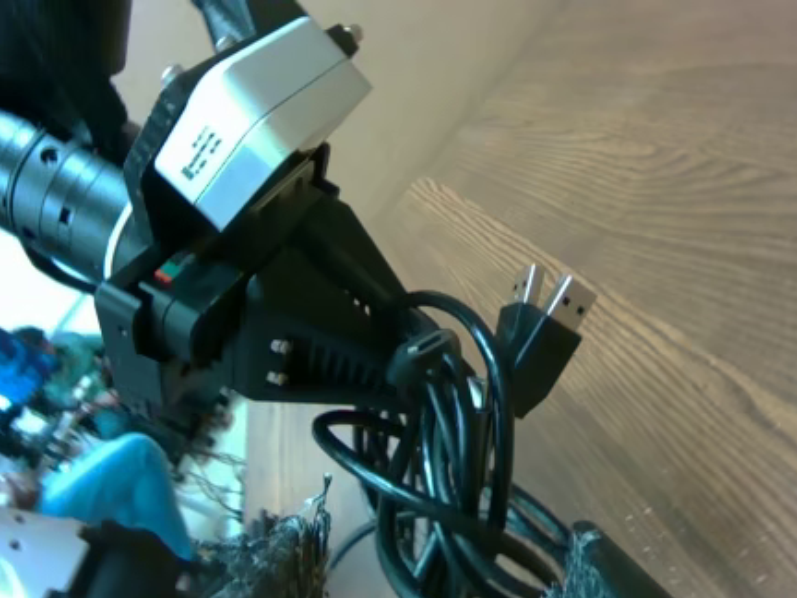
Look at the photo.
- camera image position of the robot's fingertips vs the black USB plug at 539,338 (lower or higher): lower
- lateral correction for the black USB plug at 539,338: right: 2.4 cm
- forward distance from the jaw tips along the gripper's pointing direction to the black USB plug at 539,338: 7.6 cm
